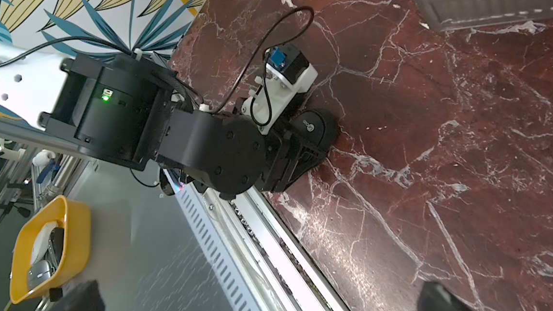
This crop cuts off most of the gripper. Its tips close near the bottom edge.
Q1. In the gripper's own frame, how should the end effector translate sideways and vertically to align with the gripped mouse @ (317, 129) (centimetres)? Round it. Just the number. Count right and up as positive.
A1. [8, -12]

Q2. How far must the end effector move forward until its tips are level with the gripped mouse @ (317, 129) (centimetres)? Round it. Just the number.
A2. 30

